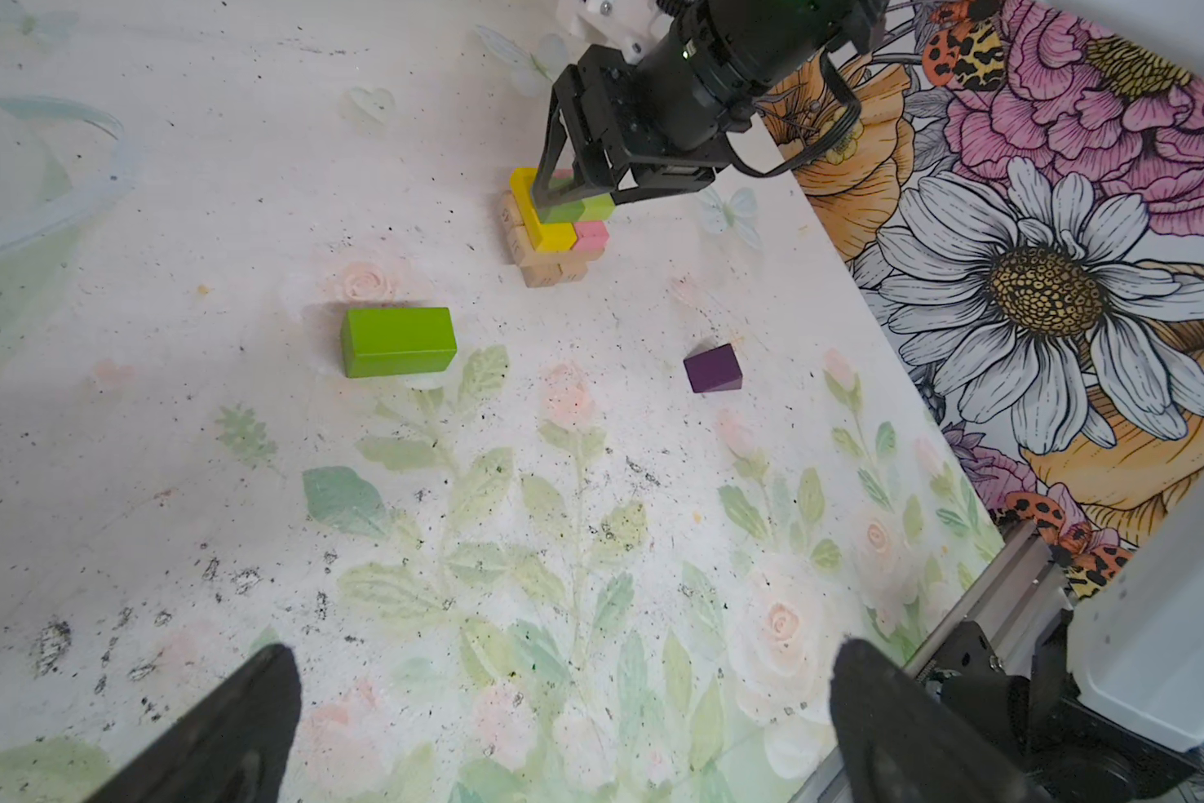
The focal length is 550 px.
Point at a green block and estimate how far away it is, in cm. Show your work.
Location: (390, 339)
Edge pixels: (342, 344), (454, 337)
Span in the image = sqrt((454 - 342)^2 + (344 - 337)^2) = 112 px
Real span: about 6.3 cm
Distance = focal length * real span / span in the image = 550 * 6.3 / 112 = 30.9 cm
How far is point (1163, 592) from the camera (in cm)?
29.6
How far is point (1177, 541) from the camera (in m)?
0.288
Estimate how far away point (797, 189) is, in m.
0.686
